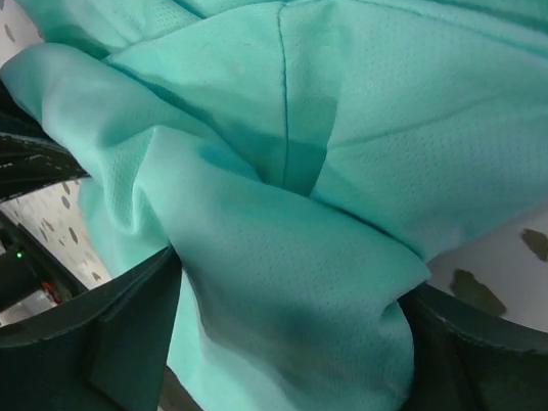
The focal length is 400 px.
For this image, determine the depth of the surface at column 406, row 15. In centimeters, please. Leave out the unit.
8.9
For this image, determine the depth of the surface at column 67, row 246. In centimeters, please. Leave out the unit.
40.8
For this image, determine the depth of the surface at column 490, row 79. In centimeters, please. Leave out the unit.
8.4
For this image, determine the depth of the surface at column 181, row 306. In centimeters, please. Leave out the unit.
15.5
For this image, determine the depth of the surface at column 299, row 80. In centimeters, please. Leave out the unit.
11.7
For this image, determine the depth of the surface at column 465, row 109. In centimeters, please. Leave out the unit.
8.9
